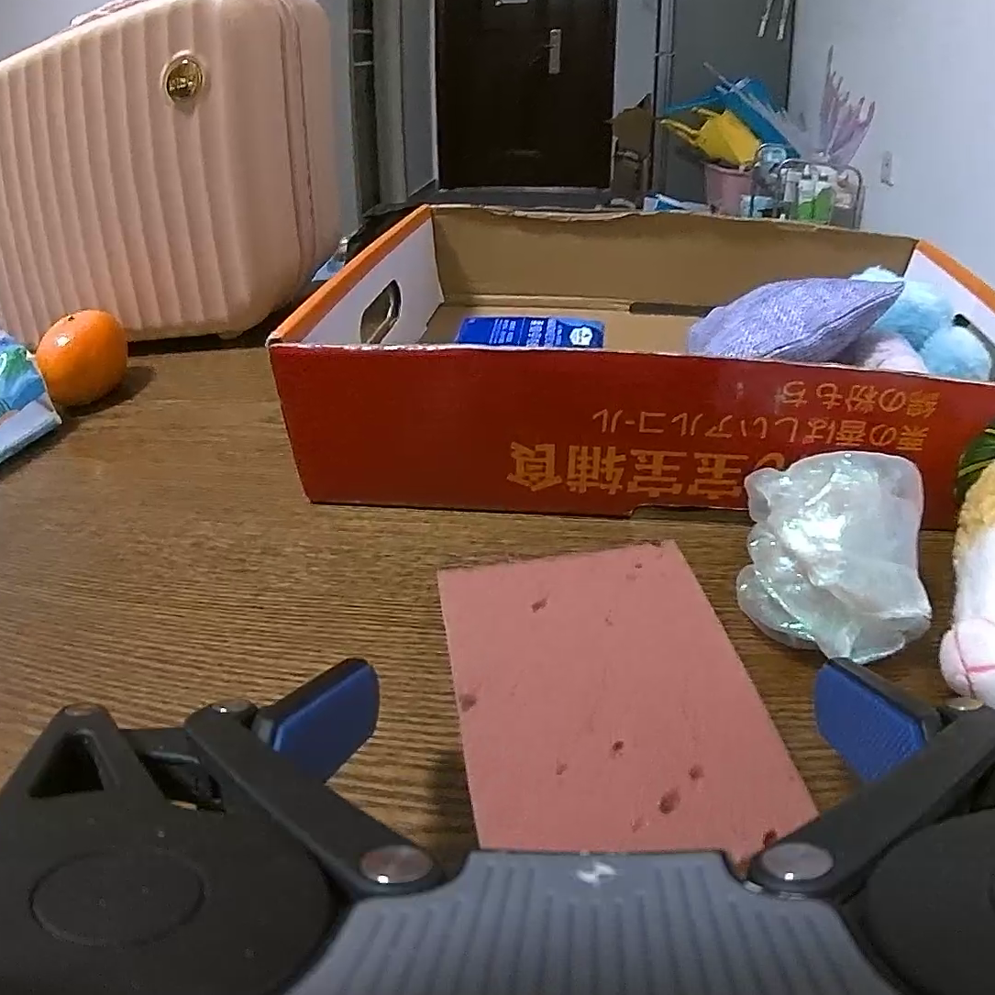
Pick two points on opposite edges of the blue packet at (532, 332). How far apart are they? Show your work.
Physical size: about 7.4 cm
Endpoints: (457, 332), (604, 332)
Size in the image = 604 - 457 = 147 px
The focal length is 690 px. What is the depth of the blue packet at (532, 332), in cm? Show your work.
Distance = focal length * physical size / size in the image = 690 * 7.4 / 147 = 34.7 cm
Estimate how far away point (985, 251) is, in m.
1.095
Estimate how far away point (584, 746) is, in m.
0.141
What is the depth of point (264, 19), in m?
0.290
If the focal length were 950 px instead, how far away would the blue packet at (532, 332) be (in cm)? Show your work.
Distance = focal length * physical size / size in the image = 950 * 7.4 / 147 = 47.8 cm
